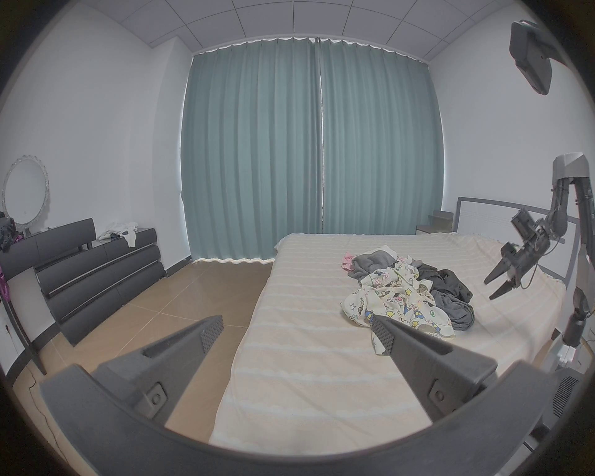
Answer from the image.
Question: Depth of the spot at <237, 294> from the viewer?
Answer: Close to 1246 mm.

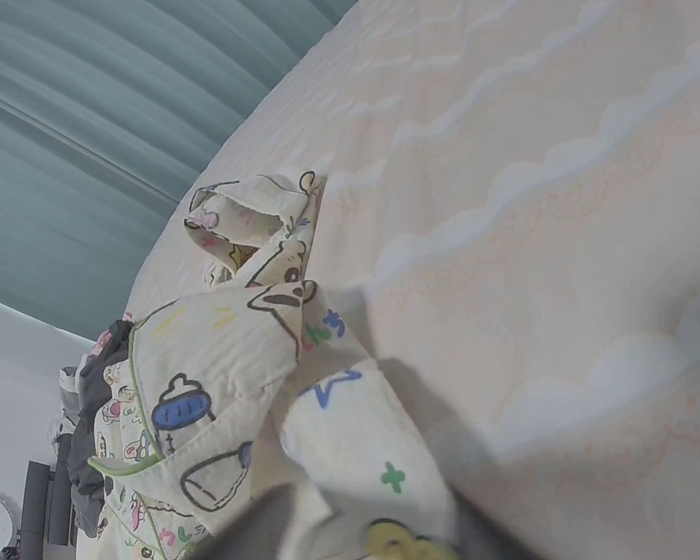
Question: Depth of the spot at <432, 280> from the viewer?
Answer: Close to 111 mm.

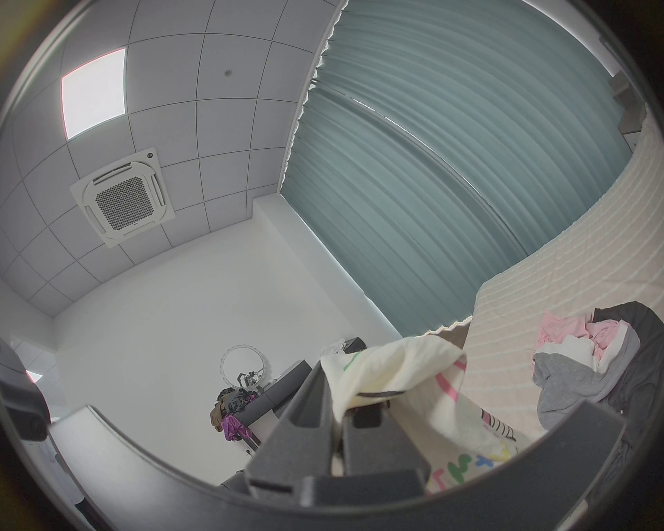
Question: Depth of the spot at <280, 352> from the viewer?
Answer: Close to 1877 mm.

